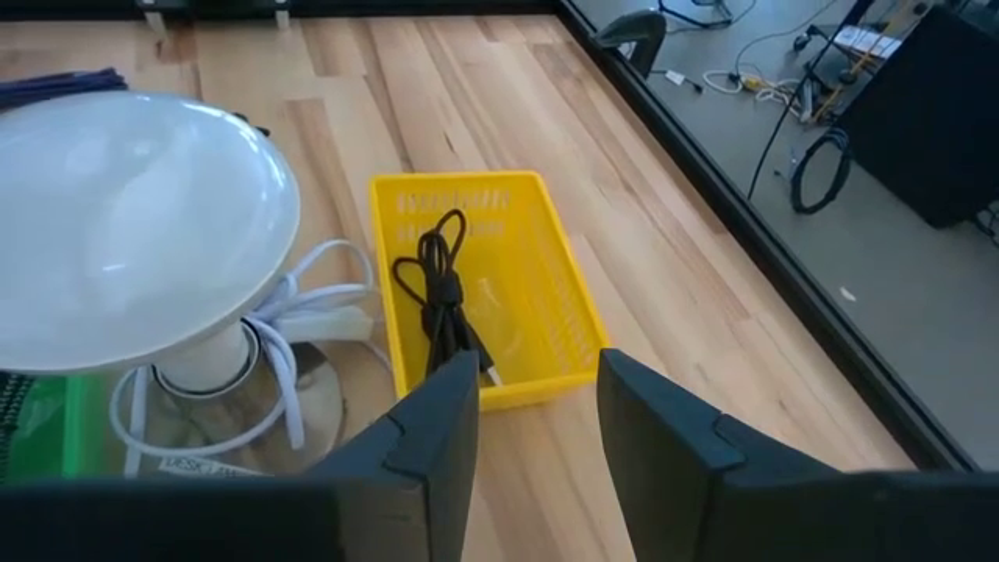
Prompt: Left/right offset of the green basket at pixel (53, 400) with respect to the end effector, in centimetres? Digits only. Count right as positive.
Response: -22.5

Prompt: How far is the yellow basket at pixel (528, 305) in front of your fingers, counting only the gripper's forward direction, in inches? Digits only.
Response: 8.6

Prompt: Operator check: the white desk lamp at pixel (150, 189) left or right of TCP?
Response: left

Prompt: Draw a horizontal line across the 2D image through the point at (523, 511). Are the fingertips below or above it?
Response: above

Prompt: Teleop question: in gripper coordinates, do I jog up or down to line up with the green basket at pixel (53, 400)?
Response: down

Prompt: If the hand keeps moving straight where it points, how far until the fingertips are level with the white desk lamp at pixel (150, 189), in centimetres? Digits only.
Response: 3.3

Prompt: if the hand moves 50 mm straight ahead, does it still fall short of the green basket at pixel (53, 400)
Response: yes

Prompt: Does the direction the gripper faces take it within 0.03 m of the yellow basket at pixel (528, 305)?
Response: no

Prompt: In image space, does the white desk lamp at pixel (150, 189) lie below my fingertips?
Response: no

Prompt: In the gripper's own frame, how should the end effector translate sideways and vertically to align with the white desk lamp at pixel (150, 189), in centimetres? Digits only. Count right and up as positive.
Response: -9.8, 3.3

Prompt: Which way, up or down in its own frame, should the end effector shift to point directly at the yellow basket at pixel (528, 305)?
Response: down

